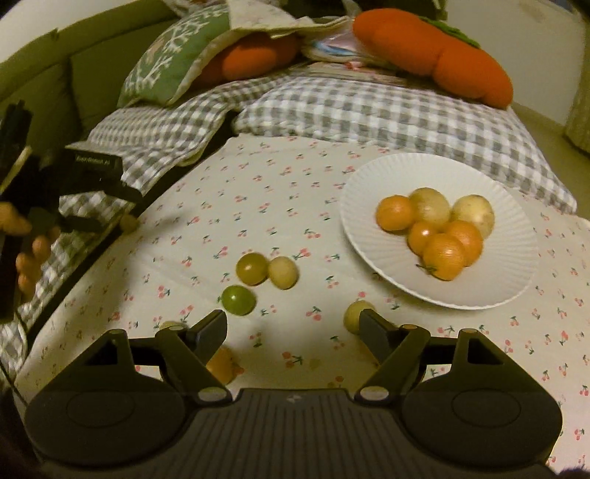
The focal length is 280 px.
1. Is the orange persimmon-shaped plush cushion seen at 394,34 or the white ribbed plate seen at 502,273 the nearer one?
the white ribbed plate
2. Can you estimate how wide the small dull-green round fruit seen at 238,300 actually is?
3.1 cm
3. What's the camera depth reading for the small dull-green round fruit seen at 238,300?
22.9 cm
